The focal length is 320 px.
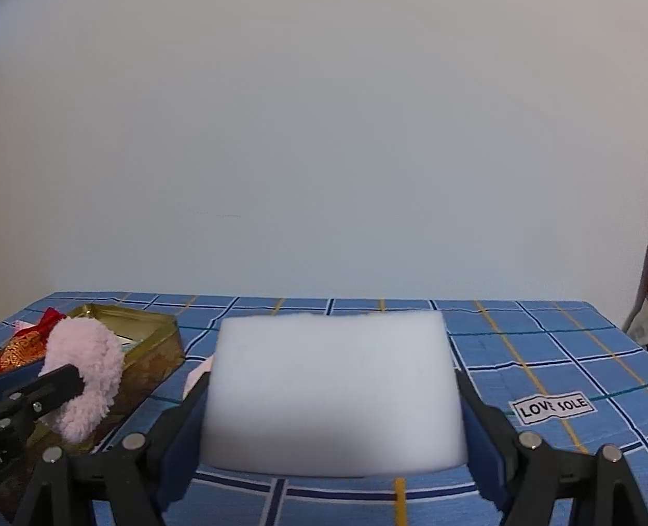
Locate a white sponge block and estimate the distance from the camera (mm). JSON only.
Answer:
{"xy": [333, 387], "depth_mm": 99}

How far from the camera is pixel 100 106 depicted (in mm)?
505

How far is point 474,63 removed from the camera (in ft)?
1.334

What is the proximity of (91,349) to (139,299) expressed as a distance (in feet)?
1.469

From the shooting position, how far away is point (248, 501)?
0.159m

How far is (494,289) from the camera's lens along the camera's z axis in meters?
0.502

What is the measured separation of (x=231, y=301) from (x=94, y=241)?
36.6 cm

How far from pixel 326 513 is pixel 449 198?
458 millimetres

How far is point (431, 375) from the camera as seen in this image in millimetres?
99

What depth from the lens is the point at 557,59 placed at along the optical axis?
36.4 centimetres

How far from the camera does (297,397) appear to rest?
0.098 m

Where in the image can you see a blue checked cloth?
(597, 429)

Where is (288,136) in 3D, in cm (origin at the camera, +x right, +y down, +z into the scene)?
(-5.7, -20.3, 48.7)

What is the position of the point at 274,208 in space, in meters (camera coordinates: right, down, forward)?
(-0.081, -0.090, 0.520)

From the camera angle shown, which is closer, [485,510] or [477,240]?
[485,510]

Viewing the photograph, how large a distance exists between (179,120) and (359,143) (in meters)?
0.322

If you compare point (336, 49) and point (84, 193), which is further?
point (84, 193)

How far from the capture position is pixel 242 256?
0.545 metres

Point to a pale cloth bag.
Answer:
(198, 378)

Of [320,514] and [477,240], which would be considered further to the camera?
[477,240]
